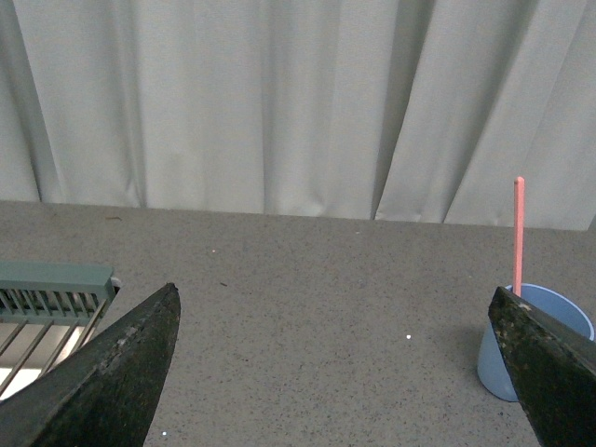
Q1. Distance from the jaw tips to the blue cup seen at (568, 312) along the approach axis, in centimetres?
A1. About 19.6 cm

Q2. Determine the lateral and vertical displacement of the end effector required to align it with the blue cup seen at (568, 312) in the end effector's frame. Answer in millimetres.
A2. Right by 259 mm, down by 184 mm

